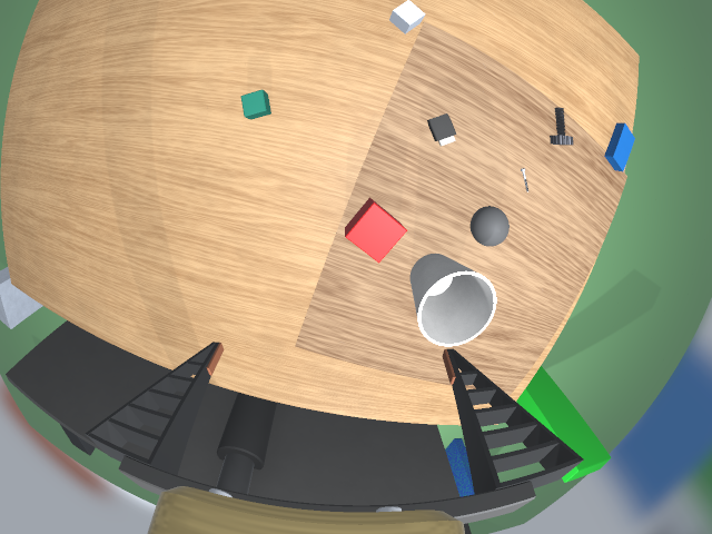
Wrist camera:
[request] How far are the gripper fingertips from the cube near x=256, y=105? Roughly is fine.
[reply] The gap is 9 inches.
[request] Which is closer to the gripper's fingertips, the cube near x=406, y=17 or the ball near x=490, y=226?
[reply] Closest is the ball.
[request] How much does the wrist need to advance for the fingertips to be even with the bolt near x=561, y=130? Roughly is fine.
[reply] It's 8 inches.
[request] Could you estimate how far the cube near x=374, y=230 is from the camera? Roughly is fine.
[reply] 10 inches or so.
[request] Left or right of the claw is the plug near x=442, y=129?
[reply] Going by the photo, right.
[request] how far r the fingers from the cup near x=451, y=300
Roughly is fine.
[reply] It measures 9 inches.
